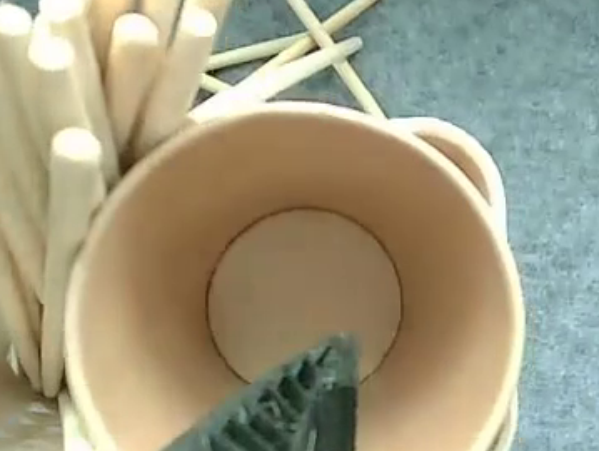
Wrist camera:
[request] Estimate the camera's range to the spot at pixel (533,119). Use cm. No need to be exact.
[reply] 31 cm
[request] Let me know the depth of the spot at pixel (493,116). Use cm. No need to be exact.
[reply] 31 cm
[request] Checking: how far is the spot at pixel (466,5) from my camera right now? Use cm. No need to be exact.
[reply] 32 cm
[request] Give me the depth of the spot at pixel (332,403). Use cm. No need to be exact.
[reply] 11 cm
